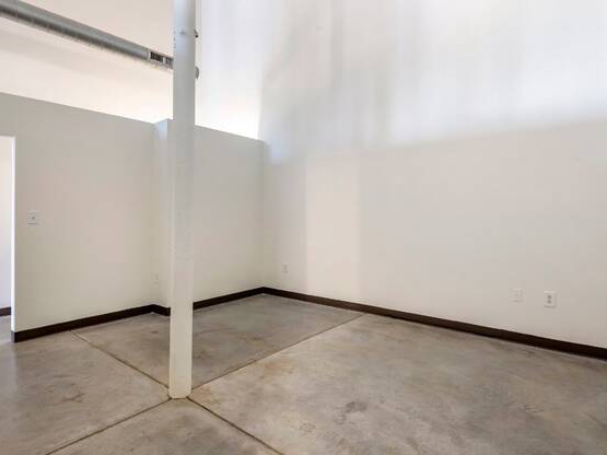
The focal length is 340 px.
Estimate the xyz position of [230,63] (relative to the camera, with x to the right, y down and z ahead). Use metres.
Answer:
(-1.21, -2.71, 5.63)

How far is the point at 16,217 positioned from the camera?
3211mm

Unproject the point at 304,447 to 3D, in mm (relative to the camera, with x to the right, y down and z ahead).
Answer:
(6, 1150, 1775)

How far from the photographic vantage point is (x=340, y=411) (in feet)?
6.90

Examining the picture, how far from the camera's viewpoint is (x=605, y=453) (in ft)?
5.69

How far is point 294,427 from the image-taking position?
195cm

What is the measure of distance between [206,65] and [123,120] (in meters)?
2.57

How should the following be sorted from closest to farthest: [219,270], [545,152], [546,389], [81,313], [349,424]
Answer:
[349,424] → [546,389] → [545,152] → [81,313] → [219,270]

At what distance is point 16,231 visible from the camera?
3.21 m

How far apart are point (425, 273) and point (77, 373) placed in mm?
3361

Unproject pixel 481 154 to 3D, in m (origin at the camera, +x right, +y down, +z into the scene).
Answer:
(1.79, -0.73, 3.40)

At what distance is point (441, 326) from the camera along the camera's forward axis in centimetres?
369

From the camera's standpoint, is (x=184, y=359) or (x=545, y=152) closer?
(x=184, y=359)

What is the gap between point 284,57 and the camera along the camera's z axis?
497 centimetres

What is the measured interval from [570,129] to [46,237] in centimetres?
501

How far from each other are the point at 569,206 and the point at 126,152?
4565mm

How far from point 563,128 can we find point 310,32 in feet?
10.9

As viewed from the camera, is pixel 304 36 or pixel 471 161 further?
pixel 304 36

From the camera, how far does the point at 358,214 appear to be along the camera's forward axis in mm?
4286

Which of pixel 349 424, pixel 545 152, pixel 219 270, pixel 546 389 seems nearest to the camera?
pixel 349 424

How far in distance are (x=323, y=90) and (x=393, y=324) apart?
3112 mm

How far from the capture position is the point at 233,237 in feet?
16.0
